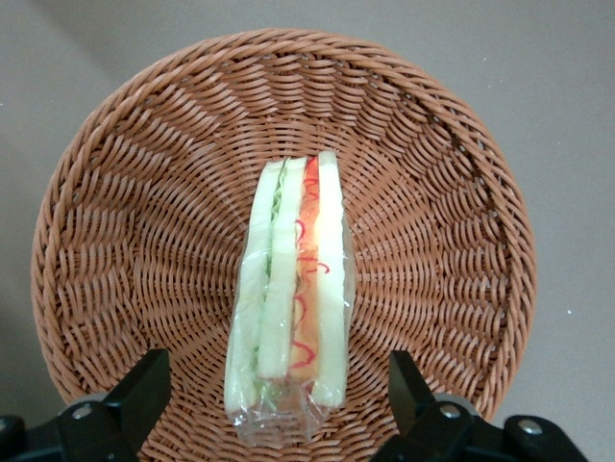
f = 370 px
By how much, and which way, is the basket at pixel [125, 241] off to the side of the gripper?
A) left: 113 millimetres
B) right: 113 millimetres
A
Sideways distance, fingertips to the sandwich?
Right: 5 millimetres
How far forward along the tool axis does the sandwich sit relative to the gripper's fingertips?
13 millimetres
